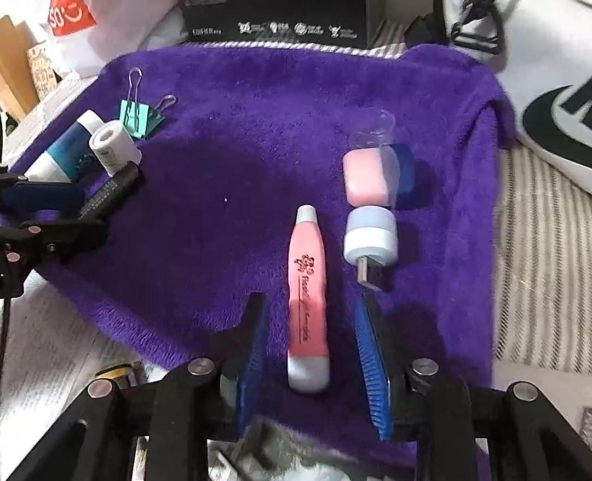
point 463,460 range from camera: 5 centimeters
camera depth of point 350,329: 14 centimeters
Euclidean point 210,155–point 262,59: 8 centimeters
